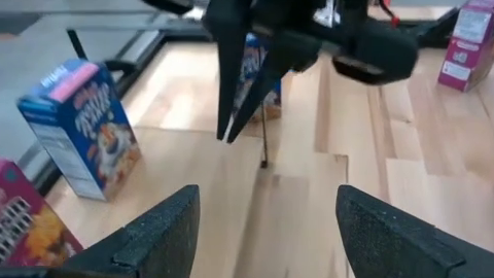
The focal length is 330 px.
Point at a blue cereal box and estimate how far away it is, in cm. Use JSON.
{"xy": [72, 108], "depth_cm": 27.5}
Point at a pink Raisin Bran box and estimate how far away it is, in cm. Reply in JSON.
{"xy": [488, 10], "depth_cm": 41.0}
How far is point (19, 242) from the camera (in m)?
0.229
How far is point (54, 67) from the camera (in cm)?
252.5
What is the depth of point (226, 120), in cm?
22.0
